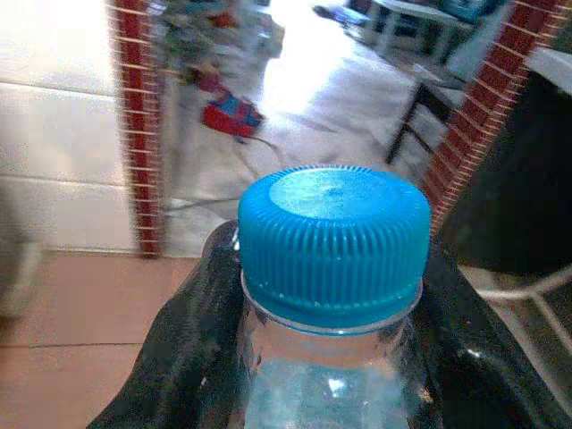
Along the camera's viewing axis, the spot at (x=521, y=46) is 0.858 m out.
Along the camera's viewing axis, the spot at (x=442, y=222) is 1.112 m out.
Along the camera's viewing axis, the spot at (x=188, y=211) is 1.184 m out.
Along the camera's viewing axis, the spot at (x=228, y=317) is 0.063 m out.
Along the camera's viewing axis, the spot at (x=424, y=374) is 0.067 m out.
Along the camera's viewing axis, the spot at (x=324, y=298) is 0.057 m out.
